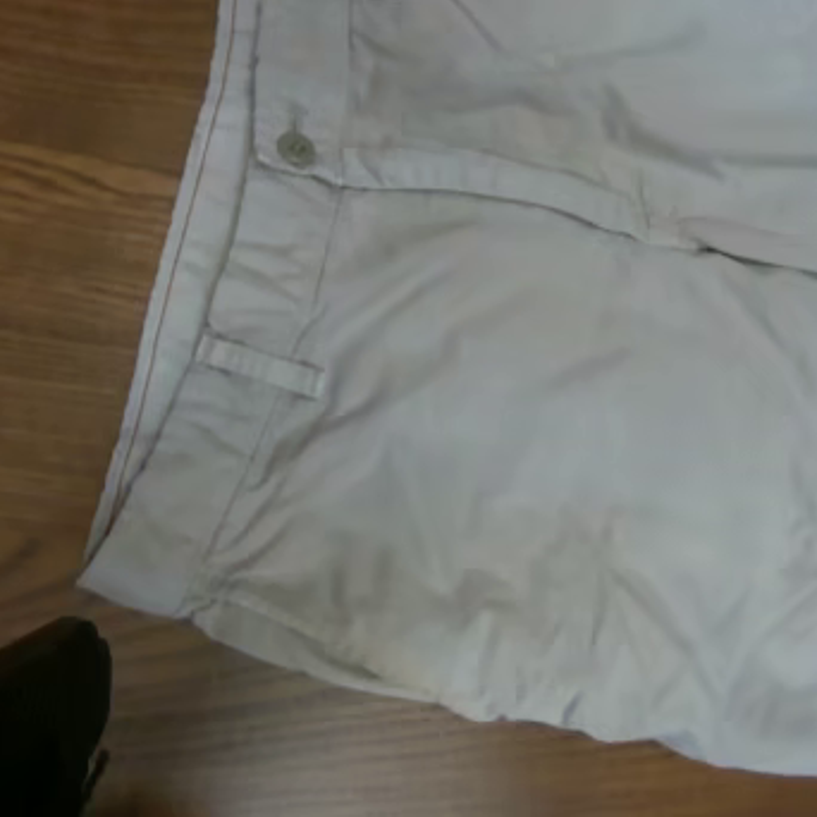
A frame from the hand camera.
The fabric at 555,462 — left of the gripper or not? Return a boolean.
False
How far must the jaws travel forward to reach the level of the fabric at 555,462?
24.4 cm
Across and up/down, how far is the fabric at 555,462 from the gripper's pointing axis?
3.5 cm to the right, then 12.0 cm down
